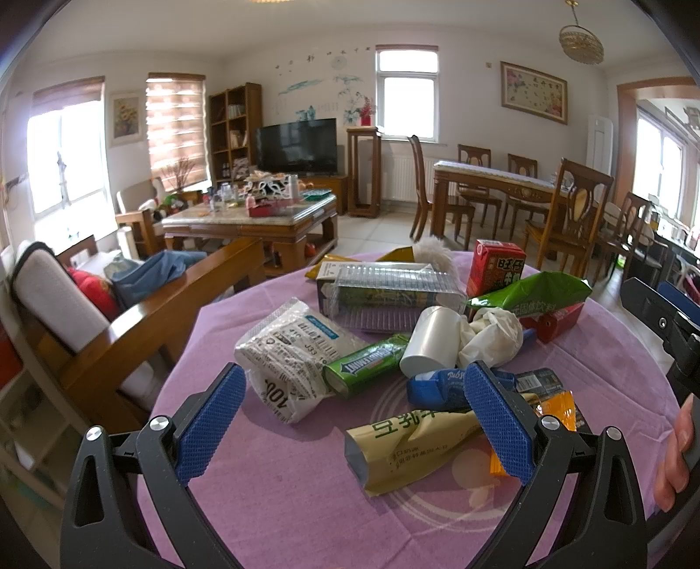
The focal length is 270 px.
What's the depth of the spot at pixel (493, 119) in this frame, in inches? approx. 95.0in
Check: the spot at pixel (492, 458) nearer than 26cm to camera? yep
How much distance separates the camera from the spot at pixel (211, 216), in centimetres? approx. 182.4cm
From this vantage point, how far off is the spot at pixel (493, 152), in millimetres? approx. 2617mm
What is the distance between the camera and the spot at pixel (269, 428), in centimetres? approx. 16.5cm
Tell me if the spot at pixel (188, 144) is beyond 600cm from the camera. nope
